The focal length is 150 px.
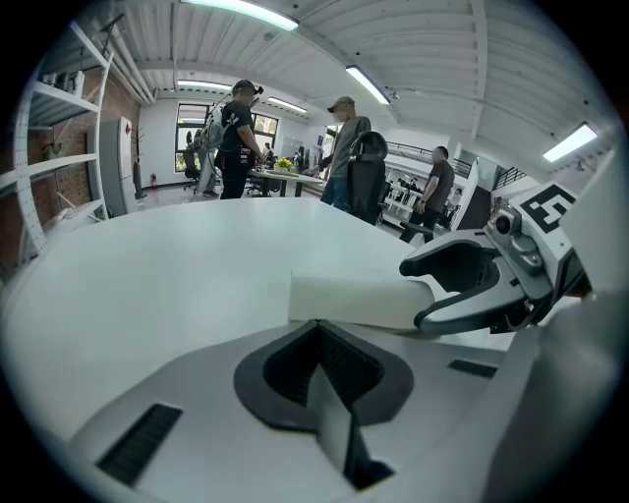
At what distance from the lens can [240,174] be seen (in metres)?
1.253

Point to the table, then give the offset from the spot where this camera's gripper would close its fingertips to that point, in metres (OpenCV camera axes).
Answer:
(178, 266), offset (-0.174, -0.033, 0.031)

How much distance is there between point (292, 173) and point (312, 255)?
1.694 meters

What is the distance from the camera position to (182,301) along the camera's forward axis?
0.355 ft

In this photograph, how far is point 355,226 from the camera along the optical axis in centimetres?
38.9

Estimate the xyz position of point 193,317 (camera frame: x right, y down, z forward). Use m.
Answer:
(-0.106, 0.059, 0.100)

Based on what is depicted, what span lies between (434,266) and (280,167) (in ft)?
5.712

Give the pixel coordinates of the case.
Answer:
[354,300]

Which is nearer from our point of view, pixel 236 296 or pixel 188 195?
pixel 236 296

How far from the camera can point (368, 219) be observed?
0.830 m

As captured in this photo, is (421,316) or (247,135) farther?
(247,135)

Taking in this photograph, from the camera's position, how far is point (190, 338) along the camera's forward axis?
0.277 feet

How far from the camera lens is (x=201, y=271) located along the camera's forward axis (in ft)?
0.481

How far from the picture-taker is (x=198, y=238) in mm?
198

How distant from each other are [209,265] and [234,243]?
0.199 feet

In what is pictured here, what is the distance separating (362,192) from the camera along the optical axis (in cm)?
84.9

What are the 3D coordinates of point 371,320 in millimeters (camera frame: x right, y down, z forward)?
(53, 67, 127)

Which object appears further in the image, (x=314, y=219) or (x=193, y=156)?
(x=193, y=156)

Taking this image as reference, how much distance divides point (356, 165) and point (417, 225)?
55.4 cm
